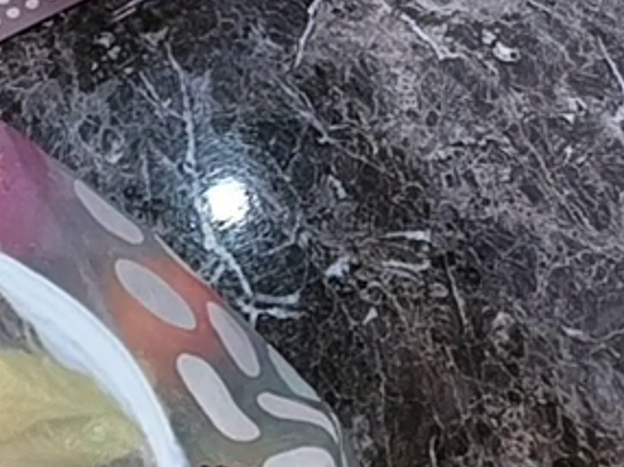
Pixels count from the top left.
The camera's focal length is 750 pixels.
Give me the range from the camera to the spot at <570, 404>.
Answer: 0.344 meters.
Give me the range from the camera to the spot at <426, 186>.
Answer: 0.400 meters.
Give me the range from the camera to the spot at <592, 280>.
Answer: 0.367 meters.
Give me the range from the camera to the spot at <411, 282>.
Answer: 0.379 meters.
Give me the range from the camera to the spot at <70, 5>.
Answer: 0.478 meters.
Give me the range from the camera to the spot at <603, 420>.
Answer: 0.339 meters.
